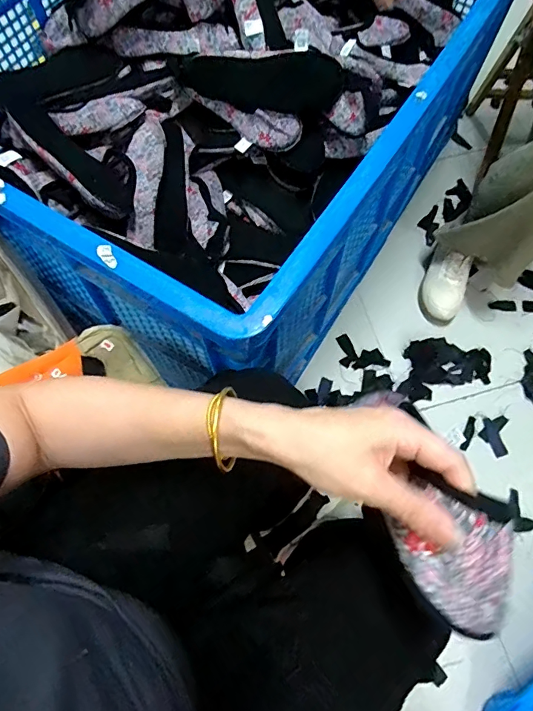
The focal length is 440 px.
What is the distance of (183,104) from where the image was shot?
2.679 feet

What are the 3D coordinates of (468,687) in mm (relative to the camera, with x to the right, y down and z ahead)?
(333, 547, 731)

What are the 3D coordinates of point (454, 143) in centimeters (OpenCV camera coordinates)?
(52.4, -59.0, 123.6)

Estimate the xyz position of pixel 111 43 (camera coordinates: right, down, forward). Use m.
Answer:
(-0.280, -0.563, 0.802)

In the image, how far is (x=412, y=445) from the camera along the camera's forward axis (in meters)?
0.269

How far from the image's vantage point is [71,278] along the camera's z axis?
0.598m

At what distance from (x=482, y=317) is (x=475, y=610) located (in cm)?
85.5

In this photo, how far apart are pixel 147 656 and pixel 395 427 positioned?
11.26 inches

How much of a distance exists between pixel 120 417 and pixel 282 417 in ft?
0.380

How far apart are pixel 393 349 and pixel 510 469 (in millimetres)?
324

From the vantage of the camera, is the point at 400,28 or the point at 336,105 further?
the point at 400,28

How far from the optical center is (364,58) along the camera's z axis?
2.596 feet

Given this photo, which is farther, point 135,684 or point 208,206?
point 208,206

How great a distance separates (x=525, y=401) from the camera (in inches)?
36.66

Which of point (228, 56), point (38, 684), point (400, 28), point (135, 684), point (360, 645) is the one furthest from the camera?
point (400, 28)

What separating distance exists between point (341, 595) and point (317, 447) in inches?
8.18

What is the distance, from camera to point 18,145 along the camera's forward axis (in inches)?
28.07

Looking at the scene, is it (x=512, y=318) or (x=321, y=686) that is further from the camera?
(x=512, y=318)

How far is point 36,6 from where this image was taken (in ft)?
2.382

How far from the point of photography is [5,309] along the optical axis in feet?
3.075

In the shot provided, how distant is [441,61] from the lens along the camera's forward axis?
51.9 cm

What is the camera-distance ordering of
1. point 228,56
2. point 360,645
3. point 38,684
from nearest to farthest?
1. point 38,684
2. point 360,645
3. point 228,56

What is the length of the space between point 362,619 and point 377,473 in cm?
19.5
